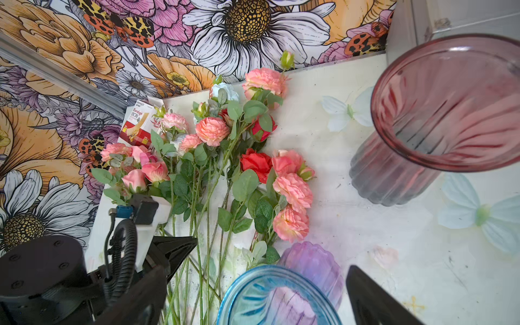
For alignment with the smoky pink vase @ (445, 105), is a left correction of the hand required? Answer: no
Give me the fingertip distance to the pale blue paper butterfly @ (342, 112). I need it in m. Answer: 0.37
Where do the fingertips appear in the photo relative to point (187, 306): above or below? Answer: above
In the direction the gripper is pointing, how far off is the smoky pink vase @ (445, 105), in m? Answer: 0.10
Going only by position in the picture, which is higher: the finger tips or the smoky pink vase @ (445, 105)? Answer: the smoky pink vase @ (445, 105)
